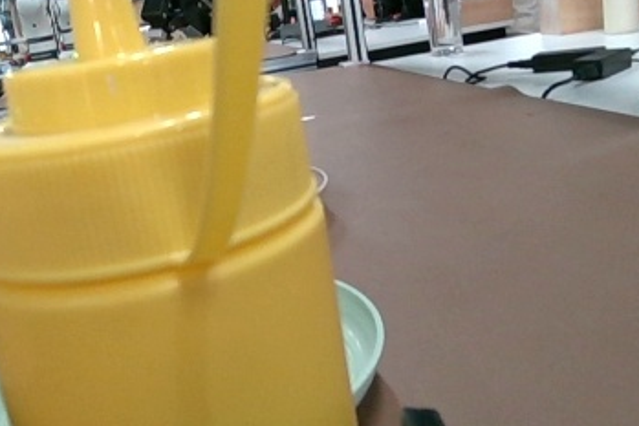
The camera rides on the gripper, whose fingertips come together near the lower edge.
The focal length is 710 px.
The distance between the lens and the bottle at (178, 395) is 10.1 cm.
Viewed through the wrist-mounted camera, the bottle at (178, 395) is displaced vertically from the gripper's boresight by 3.4 cm up.
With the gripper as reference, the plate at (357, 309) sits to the right.
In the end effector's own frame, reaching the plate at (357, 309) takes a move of 6.9 cm right, 3.5 cm down and 19.0 cm forward.
